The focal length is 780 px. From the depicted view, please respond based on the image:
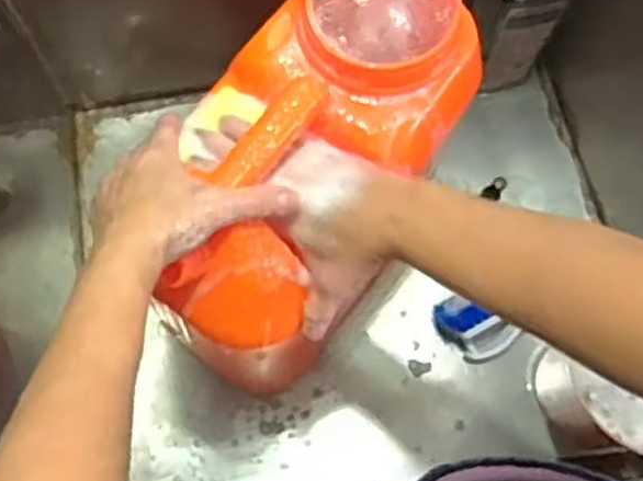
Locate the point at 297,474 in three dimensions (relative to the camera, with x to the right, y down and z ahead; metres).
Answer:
(-0.029, 0.251, 0.885)

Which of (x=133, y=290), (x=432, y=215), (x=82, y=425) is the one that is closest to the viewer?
(x=82, y=425)

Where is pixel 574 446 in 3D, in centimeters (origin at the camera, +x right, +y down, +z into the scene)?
(26.2, 21.3, 89.1)

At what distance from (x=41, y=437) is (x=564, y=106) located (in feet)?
2.616

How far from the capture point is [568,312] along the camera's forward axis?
0.432m

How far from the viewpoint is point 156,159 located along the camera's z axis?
508 millimetres

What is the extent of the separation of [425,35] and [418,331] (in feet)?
1.419

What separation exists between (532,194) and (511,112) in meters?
0.103

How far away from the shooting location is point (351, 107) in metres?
0.572

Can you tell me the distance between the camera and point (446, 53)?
1.891ft

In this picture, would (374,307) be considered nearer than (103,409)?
No

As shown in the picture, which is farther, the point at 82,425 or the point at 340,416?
the point at 340,416

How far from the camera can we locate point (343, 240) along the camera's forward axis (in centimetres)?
52.4

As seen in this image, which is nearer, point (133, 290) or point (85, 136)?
point (133, 290)

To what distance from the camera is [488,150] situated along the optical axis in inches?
38.73

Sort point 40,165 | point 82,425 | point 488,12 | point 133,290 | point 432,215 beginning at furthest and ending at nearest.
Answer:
1. point 40,165
2. point 488,12
3. point 432,215
4. point 133,290
5. point 82,425

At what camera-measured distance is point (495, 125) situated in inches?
38.64

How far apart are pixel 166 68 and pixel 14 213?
27.9 cm

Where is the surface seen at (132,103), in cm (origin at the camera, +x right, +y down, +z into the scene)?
(-24.5, -17.7, 97.8)

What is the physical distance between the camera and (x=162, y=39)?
3.336 feet

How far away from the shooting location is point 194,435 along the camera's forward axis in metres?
0.882

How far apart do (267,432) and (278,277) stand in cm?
39.4

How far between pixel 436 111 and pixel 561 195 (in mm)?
432
